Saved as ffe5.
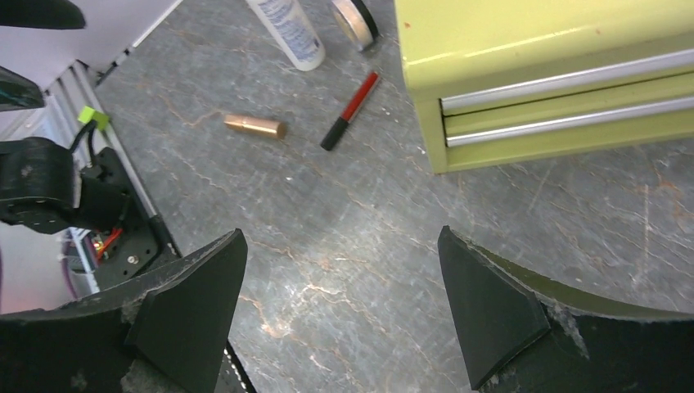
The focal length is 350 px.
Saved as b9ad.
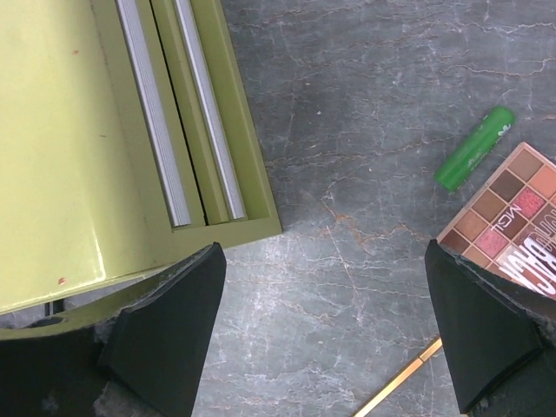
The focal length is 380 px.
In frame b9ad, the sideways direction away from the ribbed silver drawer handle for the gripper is right.
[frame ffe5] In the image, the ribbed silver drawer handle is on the right.
